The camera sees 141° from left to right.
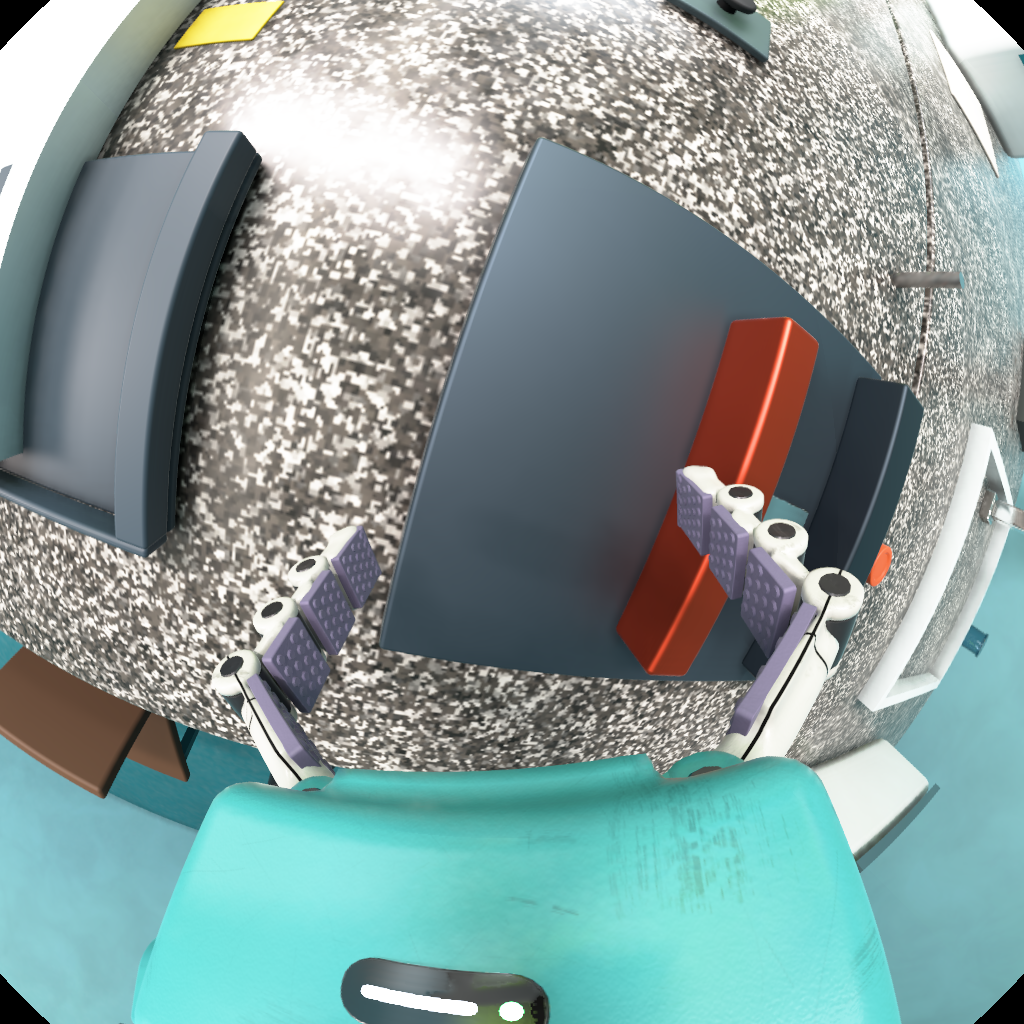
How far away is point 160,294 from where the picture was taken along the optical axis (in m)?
0.124

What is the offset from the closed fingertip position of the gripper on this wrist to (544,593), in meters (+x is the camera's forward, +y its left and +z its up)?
(0.077, -0.015, -0.041)

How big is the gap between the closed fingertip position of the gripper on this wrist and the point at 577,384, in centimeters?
8.4

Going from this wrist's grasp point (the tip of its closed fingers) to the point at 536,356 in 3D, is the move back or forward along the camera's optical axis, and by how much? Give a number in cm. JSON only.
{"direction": "forward", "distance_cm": 3.5}

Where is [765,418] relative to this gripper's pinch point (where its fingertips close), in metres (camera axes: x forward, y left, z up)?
(0.017, -0.116, 0.048)

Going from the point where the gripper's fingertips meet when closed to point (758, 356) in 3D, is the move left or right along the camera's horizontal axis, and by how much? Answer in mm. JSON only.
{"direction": "right", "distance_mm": 120}

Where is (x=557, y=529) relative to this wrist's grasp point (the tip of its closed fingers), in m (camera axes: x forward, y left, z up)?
(0.066, -0.021, -0.005)

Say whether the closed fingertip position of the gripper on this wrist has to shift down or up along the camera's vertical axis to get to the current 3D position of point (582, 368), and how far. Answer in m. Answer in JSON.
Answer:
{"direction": "up", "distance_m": 0.074}

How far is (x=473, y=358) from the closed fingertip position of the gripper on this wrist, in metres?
0.083

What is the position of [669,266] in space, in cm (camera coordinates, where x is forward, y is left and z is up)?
(18.1, -8.3, 12.9)

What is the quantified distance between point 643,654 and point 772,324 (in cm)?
18.6

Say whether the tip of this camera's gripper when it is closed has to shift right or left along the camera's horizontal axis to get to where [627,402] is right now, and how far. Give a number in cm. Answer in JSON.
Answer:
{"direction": "right", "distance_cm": 5.6}

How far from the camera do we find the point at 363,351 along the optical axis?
0.627ft

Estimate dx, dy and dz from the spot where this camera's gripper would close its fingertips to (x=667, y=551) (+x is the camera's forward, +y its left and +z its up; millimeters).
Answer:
(65, -82, -17)

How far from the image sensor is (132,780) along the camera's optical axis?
127.3cm

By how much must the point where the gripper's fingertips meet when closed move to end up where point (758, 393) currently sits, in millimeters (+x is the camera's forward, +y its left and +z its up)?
(20, -116, 61)

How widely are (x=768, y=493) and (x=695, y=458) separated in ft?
0.148

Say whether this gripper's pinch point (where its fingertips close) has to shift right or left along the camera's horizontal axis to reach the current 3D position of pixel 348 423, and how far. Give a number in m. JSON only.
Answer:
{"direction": "left", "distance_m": 0.088}

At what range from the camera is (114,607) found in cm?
19.7
